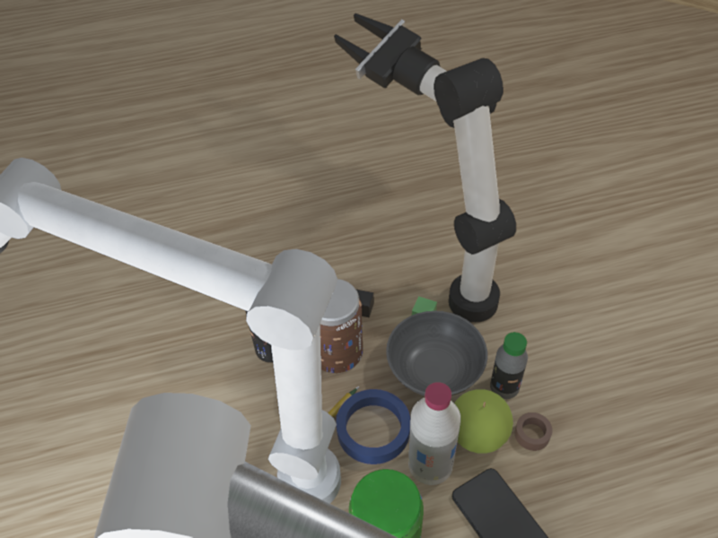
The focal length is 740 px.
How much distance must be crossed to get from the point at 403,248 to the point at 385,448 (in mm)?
374

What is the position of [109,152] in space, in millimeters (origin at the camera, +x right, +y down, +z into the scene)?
(-474, -221, 1402)

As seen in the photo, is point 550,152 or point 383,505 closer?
point 383,505

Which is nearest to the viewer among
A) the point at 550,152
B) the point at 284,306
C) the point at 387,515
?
the point at 284,306

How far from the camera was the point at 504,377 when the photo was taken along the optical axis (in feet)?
3.28

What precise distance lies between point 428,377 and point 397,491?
0.863 ft

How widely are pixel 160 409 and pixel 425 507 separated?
0.61 meters

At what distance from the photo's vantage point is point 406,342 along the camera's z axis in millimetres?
1085

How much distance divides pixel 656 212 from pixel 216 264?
0.88m

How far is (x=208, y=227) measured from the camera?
1.27m

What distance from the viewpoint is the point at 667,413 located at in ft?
3.35

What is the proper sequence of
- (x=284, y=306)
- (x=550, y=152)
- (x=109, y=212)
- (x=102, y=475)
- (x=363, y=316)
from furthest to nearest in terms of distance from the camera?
(x=550, y=152)
(x=363, y=316)
(x=102, y=475)
(x=109, y=212)
(x=284, y=306)

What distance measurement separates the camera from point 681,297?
45.16 inches

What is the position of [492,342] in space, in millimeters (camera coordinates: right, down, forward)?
(199, 111, 1102)

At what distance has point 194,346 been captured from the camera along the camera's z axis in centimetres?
111.2

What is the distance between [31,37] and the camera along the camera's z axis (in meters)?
1.66

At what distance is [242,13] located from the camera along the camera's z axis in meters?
1.70

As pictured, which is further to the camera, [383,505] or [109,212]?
[383,505]

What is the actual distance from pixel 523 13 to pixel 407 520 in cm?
125.8

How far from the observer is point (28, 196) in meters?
0.79

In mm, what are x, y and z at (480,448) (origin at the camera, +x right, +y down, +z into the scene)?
(157, 232, 949)

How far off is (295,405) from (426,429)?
18.2cm
